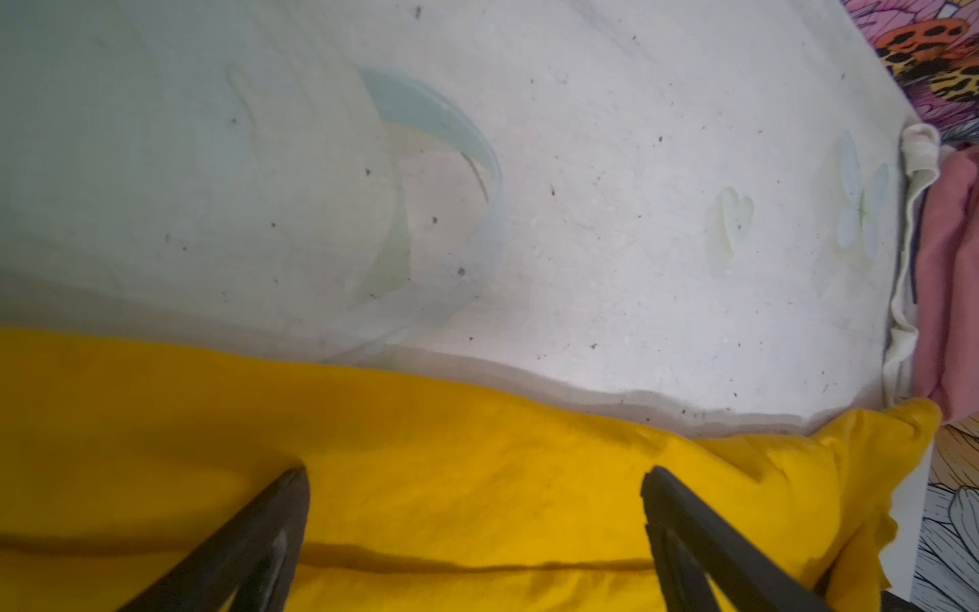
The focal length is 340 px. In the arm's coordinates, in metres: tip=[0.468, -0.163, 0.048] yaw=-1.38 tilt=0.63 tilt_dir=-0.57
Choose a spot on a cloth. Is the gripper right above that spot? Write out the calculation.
Cloth: at (477, 506)
Spot straight below the gripper: (445, 458)
Gap right in the image ≈ 0.013 m
Gap up in the image ≈ -0.020 m
Image right, in the arm's axes = (cos(yaw), sin(yaw)) = (cos(-1.38), sin(-1.38)) = (0.190, -0.982)
Image up, in the arm's axes = (-sin(yaw), cos(yaw)) = (0.982, 0.190)
Move = gap right × image right + gap up × image up = 0.013 × (0.190, -0.982) + (-0.020) × (0.982, 0.190) = (-0.017, -0.017) m
New position = tip + move = (0.468, -0.163) + (-0.017, -0.017) = (0.451, -0.180) m
Distance to move = √((-0.017)² + (-0.017)²) = 0.024 m
Lined up (within 0.02 m)? 0.024 ≥ 0.02, so no
